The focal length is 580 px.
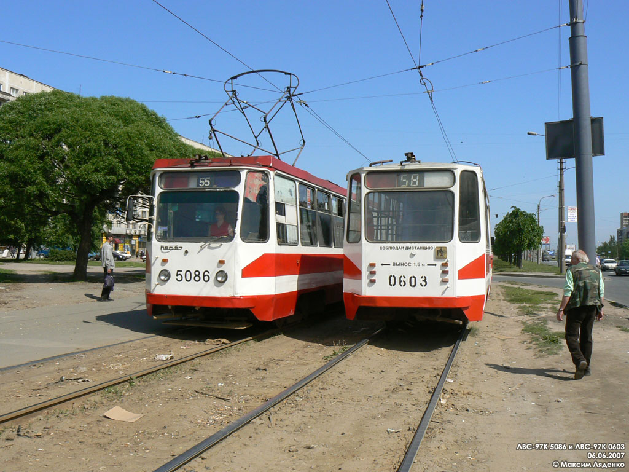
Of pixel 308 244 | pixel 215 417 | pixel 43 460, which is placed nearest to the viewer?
pixel 43 460

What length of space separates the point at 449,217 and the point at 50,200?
14863 millimetres

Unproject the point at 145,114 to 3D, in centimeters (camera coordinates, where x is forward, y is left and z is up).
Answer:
(2377, 694, 499)

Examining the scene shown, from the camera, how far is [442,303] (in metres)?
9.11

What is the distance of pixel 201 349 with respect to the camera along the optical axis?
30.0ft

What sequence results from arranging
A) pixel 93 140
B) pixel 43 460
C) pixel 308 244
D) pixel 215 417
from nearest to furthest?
1. pixel 43 460
2. pixel 215 417
3. pixel 308 244
4. pixel 93 140

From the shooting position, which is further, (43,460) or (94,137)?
(94,137)

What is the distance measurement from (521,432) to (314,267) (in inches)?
282

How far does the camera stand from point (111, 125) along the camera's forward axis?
20109mm

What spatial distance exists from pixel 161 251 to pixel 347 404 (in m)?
5.07

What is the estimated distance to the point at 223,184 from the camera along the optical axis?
9.73 m

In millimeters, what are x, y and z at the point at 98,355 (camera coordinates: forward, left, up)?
(8445, 3157, -1747)

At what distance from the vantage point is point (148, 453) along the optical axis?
14.9ft

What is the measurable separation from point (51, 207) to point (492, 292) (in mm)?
17178

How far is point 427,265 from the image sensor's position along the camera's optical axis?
364 inches

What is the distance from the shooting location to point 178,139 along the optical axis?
80.7 feet

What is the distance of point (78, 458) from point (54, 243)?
5648 cm

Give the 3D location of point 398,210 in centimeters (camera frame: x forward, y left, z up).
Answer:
(959, -140, 42)

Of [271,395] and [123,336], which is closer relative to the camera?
[271,395]

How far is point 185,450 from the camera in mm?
4566

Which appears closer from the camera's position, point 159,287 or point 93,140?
point 159,287

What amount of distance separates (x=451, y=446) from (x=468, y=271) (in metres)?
4.81

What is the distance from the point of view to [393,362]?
8.54 meters
